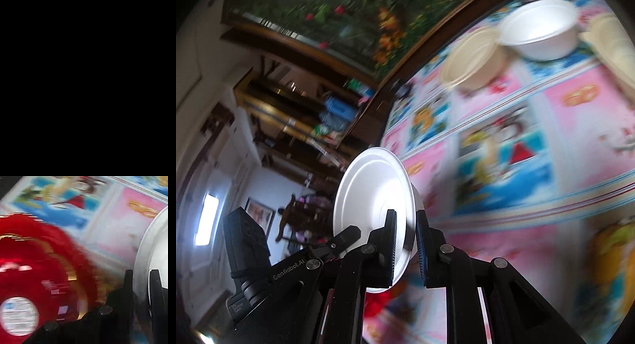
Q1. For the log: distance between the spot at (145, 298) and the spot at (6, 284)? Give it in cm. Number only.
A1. 16

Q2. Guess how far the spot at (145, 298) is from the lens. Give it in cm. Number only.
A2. 10

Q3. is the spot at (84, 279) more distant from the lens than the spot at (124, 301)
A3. yes

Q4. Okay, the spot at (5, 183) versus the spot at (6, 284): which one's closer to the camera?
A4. spot at (6, 284)

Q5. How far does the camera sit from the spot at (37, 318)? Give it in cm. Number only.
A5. 18

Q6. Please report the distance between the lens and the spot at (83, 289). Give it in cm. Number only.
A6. 17

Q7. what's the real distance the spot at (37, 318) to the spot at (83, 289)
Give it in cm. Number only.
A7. 6

